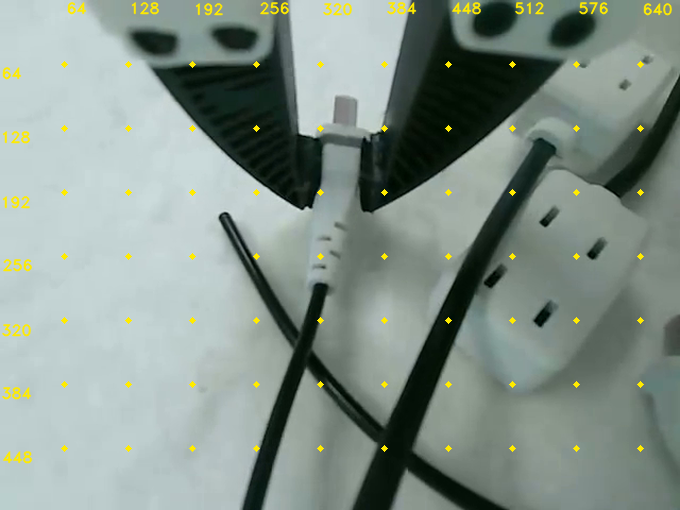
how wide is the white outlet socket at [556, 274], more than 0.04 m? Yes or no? No.
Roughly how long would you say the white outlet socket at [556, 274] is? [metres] 0.052 m.
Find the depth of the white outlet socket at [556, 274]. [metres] 0.107 m.
